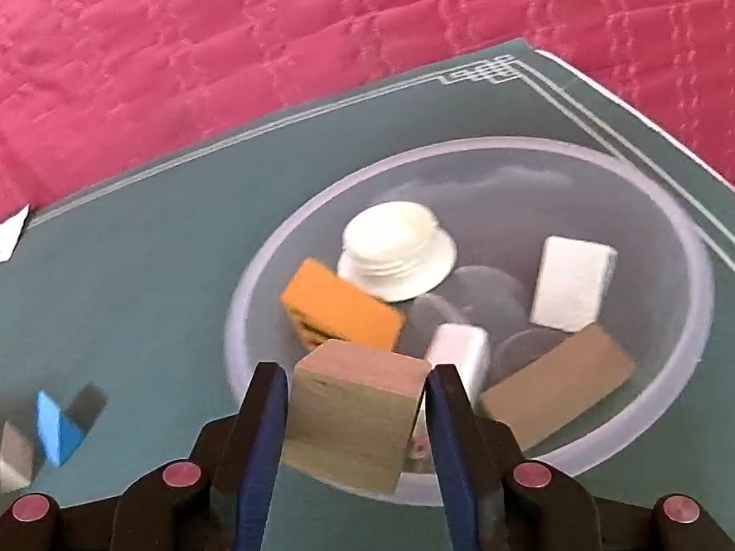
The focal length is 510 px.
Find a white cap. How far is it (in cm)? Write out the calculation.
Location: (399, 253)
Edge pixels: (350, 222), (443, 278)
Size in the image = √((443 - 350)² + (278 - 222)²) = 109 px
True size ≈ 6.0 cm
Depth = focal length · true size / size in the image = 510 · 6.0 / 109 = 28.1 cm
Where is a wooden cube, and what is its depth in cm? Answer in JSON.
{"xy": [353, 406], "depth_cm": 10.9}
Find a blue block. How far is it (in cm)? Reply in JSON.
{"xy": [59, 436], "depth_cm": 23.4}
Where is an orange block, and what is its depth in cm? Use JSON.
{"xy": [326, 305], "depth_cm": 24.0}
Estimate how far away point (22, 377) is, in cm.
31.0
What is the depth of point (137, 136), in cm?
54.6
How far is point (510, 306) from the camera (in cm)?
24.0
